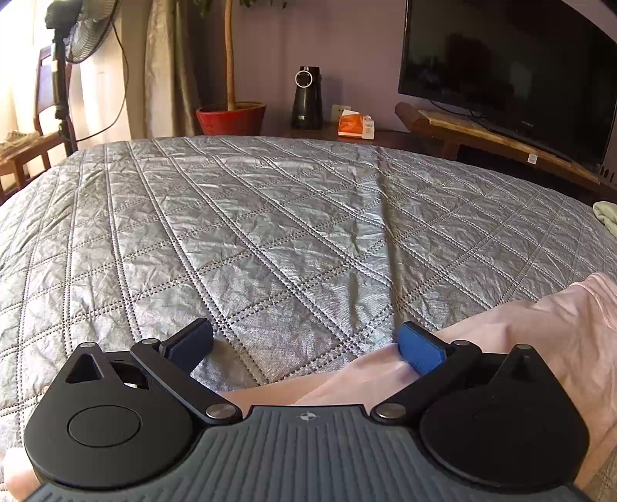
- Work out how far the spot at (168, 483) is from the spot at (250, 66). [cm]
= 136
- Tell me the distance between the camera and the spot at (351, 65). [cm]
= 100
- distance from the spot at (506, 274) to the spot at (443, 53) in cm?
= 87
- Could you estimate how far the spot at (168, 483) is from the camera in cm?
= 3
- Straight-line distance, the spot at (138, 355) to the spot at (351, 65) in cm?
= 126
- What's the range from the camera to the spot at (142, 241) in cm?
= 20
- How far is the spot at (138, 355) from me, looking through this camera in cm?
= 7
- How far away does the spot at (250, 66) sit from the point where this was shot in cm?
= 105
